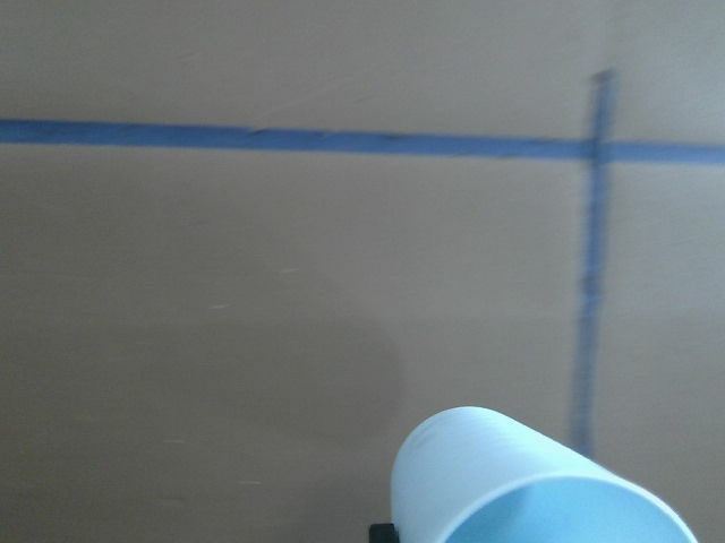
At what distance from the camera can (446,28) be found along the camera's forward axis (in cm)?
24.1

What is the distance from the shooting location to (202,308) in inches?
9.03

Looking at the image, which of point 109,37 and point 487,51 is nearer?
point 109,37

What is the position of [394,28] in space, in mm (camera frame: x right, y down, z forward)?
(14, -111, 237)

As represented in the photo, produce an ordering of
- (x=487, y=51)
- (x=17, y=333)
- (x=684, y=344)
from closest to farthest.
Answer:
(x=17, y=333) < (x=487, y=51) < (x=684, y=344)

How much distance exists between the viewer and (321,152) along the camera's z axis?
0.771ft

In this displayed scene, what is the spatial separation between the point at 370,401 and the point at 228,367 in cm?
6.6

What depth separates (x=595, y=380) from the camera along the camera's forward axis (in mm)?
261

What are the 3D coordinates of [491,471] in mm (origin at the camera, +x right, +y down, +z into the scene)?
(42, 64, 171)

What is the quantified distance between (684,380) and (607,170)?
4.56 inches

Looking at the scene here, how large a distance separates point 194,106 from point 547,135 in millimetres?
163

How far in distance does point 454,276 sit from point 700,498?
18.0 centimetres

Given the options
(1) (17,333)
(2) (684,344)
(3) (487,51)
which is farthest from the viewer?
(2) (684,344)

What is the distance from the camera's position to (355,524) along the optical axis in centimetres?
24.4

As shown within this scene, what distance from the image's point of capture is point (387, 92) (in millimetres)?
238

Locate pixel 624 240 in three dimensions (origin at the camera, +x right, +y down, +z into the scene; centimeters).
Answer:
(12.9, -1.7, 26.0)

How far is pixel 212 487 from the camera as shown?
0.763 feet

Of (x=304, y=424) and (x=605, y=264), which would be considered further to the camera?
(x=605, y=264)

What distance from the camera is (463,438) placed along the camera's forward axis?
195mm

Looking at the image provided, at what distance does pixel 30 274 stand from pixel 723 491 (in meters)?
0.35

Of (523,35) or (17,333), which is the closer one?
(17,333)

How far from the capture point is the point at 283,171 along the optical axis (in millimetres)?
233

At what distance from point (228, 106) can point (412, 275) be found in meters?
0.11
